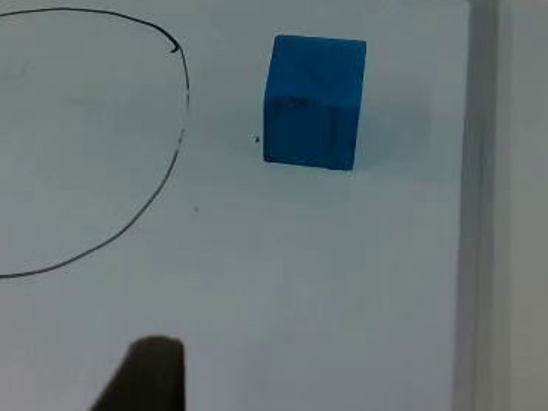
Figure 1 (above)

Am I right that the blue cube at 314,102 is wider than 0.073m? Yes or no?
No

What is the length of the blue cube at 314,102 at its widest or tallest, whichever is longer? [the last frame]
0.069m

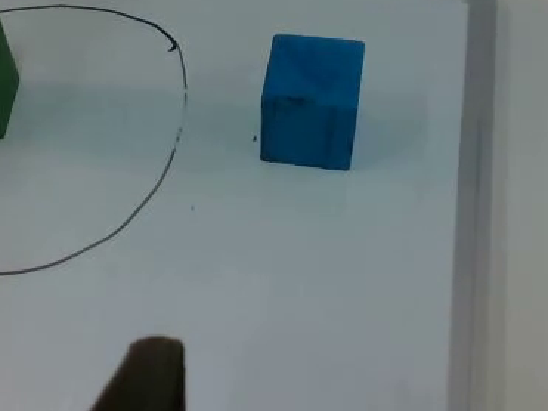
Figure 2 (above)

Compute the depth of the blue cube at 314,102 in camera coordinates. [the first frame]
0.441m

